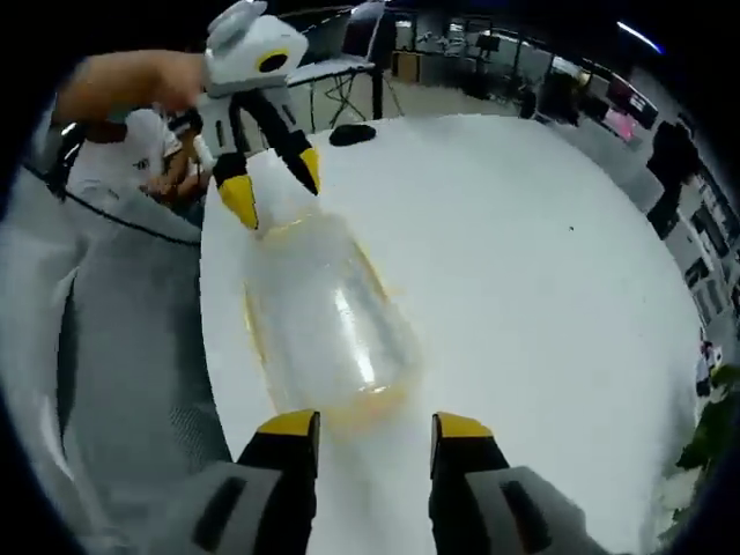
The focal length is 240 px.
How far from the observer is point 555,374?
20.6cm

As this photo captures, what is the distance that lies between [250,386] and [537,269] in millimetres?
378

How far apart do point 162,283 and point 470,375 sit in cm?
40.3

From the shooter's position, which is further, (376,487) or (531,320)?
(531,320)

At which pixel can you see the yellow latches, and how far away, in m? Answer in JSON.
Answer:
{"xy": [372, 405], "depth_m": 0.209}

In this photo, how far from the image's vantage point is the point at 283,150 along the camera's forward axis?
195 mm

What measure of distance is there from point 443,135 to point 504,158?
152 millimetres

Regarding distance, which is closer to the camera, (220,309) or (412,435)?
(412,435)

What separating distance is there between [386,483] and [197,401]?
0.768ft

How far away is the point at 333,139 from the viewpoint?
433 millimetres

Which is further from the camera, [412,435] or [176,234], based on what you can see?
[176,234]

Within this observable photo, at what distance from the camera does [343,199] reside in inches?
13.60

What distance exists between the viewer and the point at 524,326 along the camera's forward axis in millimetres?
237

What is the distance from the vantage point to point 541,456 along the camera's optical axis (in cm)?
16.4

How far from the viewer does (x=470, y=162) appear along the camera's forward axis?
15.79 inches

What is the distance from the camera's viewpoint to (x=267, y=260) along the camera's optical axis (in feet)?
0.969

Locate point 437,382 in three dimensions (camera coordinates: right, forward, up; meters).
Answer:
(0.063, 0.217, -0.083)

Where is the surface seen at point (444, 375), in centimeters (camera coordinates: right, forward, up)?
(7.0, 21.9, -7.7)
